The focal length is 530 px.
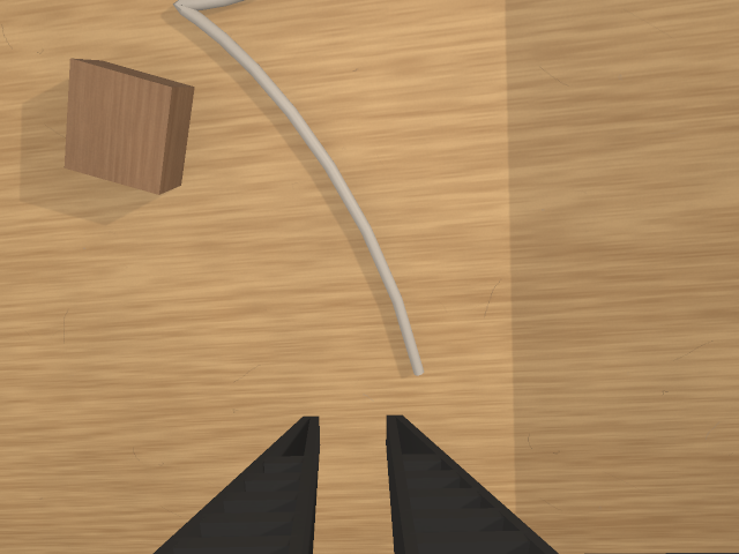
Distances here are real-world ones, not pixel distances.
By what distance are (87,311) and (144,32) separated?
13.3 cm

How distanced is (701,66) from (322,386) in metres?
0.21

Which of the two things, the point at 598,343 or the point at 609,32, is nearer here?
the point at 609,32

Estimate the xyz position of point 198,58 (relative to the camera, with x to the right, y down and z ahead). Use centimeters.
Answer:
(-6.9, -8.8, 21.4)

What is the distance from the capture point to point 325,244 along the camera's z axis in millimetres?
236

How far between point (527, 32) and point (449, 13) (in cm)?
3.0

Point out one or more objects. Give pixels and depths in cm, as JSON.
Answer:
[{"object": "block", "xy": [127, 126], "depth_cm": 20.4}]

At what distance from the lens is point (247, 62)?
0.681ft

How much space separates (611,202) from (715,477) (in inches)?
5.97

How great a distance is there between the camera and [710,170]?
21.0 centimetres

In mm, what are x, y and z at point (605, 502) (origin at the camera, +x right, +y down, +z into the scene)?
(120, 115, 270)

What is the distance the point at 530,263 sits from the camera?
0.23 m

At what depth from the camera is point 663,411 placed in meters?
0.25

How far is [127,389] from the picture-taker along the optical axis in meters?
0.27

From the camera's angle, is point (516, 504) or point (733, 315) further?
point (516, 504)

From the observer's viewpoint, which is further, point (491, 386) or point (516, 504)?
point (516, 504)

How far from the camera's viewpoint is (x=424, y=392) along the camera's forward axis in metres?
0.26

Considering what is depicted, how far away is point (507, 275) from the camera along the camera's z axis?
23.3cm
